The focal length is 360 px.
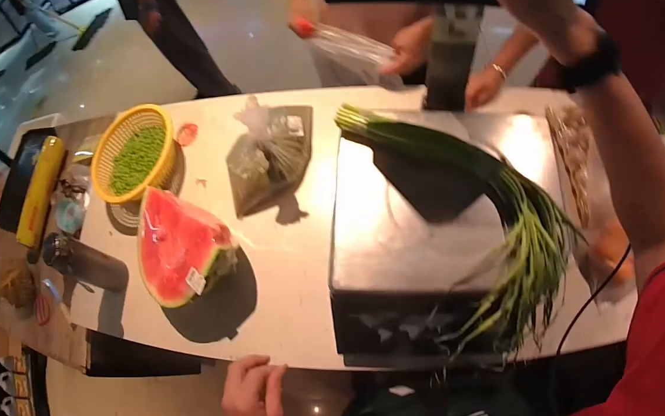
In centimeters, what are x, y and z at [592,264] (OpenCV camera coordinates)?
(48.2, 11.8, 54.7)

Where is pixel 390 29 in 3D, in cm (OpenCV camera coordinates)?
(12.2, -41.5, 76.1)

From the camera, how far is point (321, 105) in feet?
2.59

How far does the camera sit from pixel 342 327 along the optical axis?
53.1 cm

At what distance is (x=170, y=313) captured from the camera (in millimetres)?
673

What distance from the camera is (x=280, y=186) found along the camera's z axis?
27.45 inches

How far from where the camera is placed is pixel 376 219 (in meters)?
0.51

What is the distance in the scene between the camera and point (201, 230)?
0.58m

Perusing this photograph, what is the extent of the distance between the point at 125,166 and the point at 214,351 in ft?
1.59

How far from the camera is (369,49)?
0.78 metres

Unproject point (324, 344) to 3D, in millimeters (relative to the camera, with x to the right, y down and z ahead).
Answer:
(-21, 241, 614)

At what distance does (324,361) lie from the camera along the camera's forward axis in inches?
23.82

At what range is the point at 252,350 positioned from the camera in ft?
2.07
